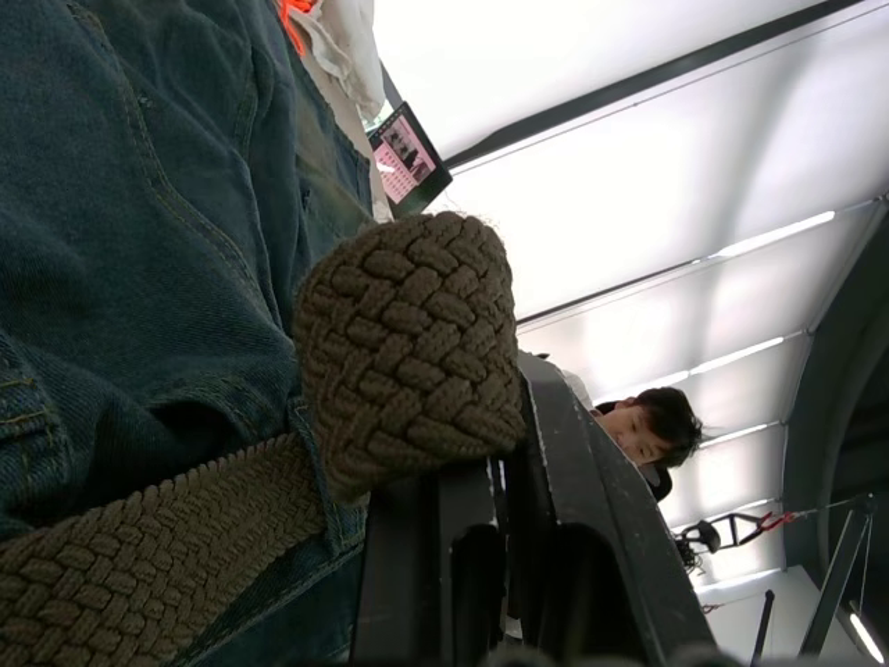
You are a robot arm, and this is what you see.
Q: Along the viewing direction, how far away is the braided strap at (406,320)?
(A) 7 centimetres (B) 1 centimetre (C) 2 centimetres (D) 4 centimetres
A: A
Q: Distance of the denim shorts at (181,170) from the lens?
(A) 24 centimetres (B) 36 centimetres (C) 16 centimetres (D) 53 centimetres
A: A
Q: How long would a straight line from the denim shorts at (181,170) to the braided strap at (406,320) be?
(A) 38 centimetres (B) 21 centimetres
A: B
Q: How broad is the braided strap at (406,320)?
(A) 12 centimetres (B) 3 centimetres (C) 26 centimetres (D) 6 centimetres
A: B
